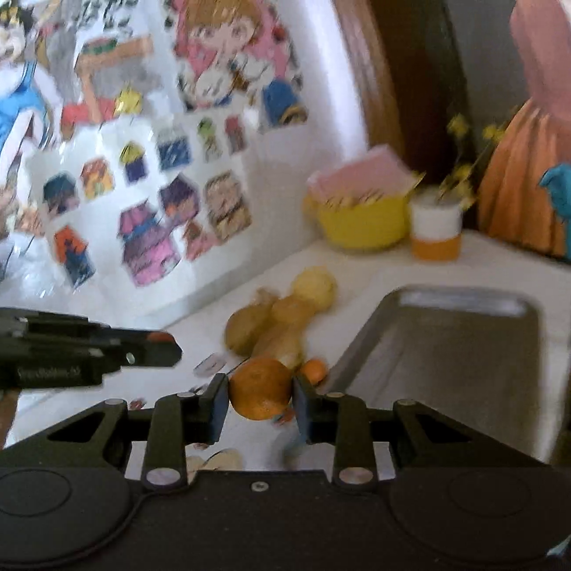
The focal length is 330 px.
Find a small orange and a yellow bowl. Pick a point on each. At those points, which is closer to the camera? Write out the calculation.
Small orange: at (260, 387), depth ≈ 12.8 cm
Yellow bowl: at (379, 225), depth ≈ 47.5 cm
Compare the depths: 12.8 < 47.5
Closer to the camera: small orange
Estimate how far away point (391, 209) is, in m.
0.46
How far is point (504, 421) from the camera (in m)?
0.20
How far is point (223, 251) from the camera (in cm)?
49.9
